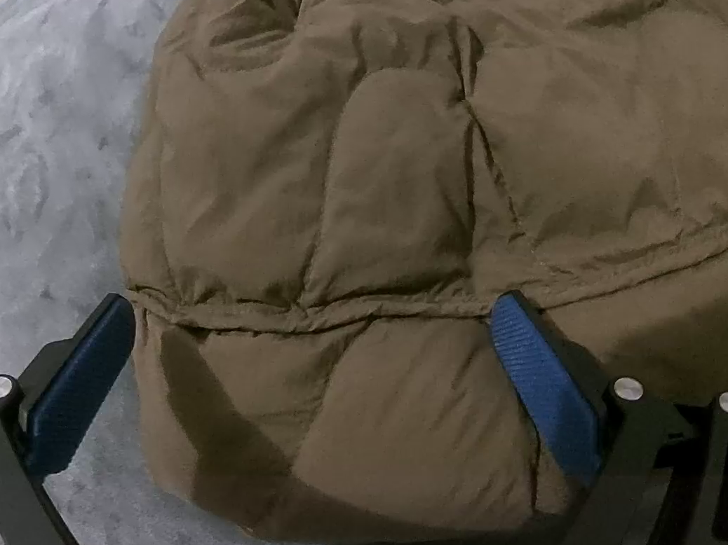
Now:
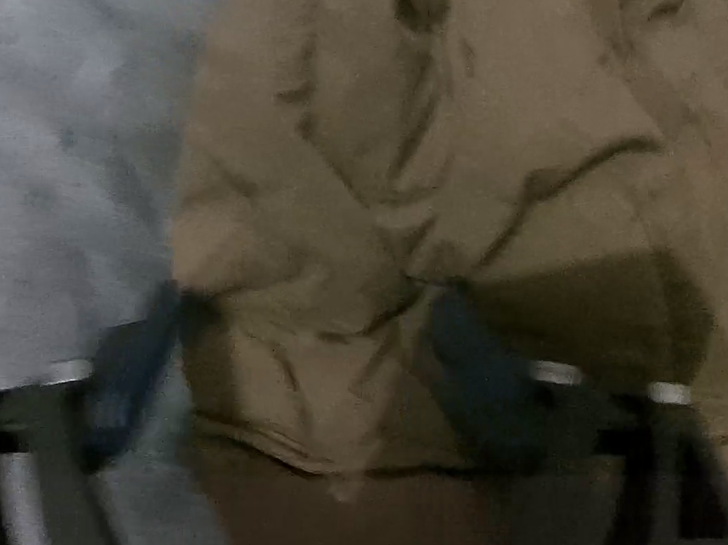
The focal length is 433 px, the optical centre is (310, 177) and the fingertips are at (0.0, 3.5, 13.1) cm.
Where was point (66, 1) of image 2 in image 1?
[104, 64]
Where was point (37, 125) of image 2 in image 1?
[84, 138]
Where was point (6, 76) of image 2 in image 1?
[65, 115]
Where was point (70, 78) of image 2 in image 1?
[106, 109]
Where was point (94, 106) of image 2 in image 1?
[121, 122]
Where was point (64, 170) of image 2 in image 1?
[100, 160]
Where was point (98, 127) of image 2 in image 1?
[123, 133]
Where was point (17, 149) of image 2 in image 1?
[70, 155]
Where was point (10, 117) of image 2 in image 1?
[67, 138]
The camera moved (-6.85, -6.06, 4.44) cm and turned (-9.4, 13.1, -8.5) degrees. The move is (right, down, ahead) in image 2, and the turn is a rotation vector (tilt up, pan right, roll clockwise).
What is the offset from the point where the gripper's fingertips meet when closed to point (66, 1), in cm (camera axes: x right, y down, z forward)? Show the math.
Match in image 1: (104, 64)
Lens distortion: too large to triangulate
Estimated depth: about 18.1 cm
Right of the camera: about -12.3 cm
Down from the camera: about -8.9 cm
Offset = (right, down, depth) - fingertips = (-12.3, -8.9, 18.1) - (0.0, 3.5, 13.1) = (-12.3, -12.4, 5.0) cm
Would the fingertips close on that exact spot? no
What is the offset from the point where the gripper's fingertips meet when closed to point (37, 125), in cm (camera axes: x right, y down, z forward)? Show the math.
Match in image 1: (84, 138)
Lens distortion: noticeable, but triangulation still works here
Without the rotation = (84, 138) rotated by (9.4, -13.1, 8.5) degrees = (-58, 2)
Shift in y = 2 - 125 = -123 px
Pixels from centre = 2 - 177 = -175 px
Depth = (focal length * move down - pixels from centre * move ahead) / shift = (433 * (-6.06) - (-175) * 4.44) / (-123) = (-2623.98 - (-777)) / (-123) = -1846.98 / (-123) = 15.0 cm
Right of the camera: about -11.1 cm
Down from the camera: about -2.1 cm
Offset = (right, down, depth) - fingertips = (-11.1, -2.1, 15.0) - (0.0, 3.5, 13.1) = (-11.1, -5.6, 1.9) cm
Would the fingertips close on that exact spot? no
